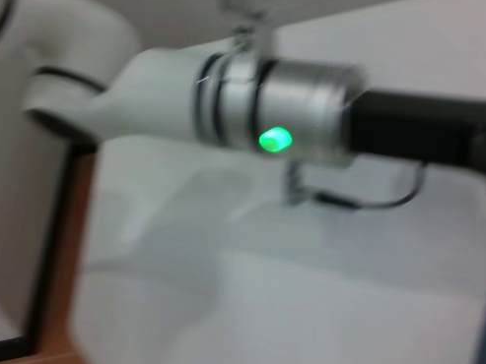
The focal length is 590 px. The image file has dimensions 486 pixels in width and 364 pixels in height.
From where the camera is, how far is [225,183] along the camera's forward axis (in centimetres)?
49.9

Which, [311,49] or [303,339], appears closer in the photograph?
[303,339]

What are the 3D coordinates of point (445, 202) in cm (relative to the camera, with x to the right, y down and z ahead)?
(14.5, 1.4, 43.4)

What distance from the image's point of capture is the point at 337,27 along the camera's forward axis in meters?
0.631

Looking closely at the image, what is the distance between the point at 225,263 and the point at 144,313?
0.067 metres

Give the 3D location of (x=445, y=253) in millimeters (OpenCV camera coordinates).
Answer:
(133, 47, 401)

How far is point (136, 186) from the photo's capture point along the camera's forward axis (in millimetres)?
517

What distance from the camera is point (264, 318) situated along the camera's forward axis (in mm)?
389

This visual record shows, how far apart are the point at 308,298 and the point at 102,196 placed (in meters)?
0.214

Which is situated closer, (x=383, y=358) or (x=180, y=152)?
(x=383, y=358)

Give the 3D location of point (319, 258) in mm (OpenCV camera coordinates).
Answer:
(53, 53, 420)

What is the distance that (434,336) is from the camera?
359mm

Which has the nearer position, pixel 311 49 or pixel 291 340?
pixel 291 340

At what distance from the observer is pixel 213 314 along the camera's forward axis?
0.398 meters

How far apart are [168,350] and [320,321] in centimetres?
9.9

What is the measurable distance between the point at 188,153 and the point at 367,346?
24.8 cm

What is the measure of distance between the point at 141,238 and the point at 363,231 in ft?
0.556

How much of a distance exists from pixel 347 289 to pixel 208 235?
0.115 metres

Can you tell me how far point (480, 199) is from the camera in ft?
1.408

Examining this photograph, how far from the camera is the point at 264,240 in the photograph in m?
0.442

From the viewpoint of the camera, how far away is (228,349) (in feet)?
1.235
